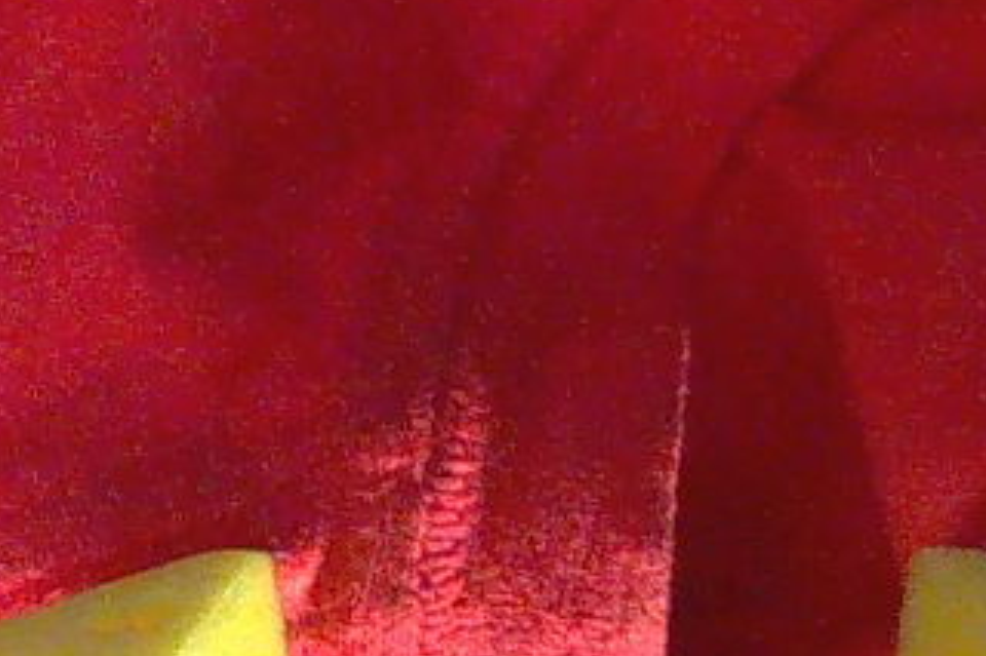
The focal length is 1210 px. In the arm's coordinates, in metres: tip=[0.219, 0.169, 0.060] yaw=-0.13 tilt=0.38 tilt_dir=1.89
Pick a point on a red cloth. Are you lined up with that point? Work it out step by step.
Red cloth: at (617, 56)
Where the gripper would land: (598, 586)
Error right in the image: about 0.001 m
Error up in the image: about 0.042 m
Image right, in the arm's axes = (cos(yaw), sin(yaw)) = (cos(-0.13), sin(-0.13)) = (0.992, -0.130)
Image up, in the arm's axes = (-sin(yaw), cos(yaw)) = (0.130, 0.992)
Move = error right * image right + error up * image up = 0.001 * (0.992, -0.130) + 0.042 * (0.130, 0.992) = (0.006, 0.042) m
Target = tip + move = (0.219, 0.169) + (0.006, 0.042) = (0.225, 0.211) m
Length of the move = sqrt(0.006^2 + 0.042^2) = 0.042 m
Lined up (within 0.02 m)? 0.042 >= 0.02, so no
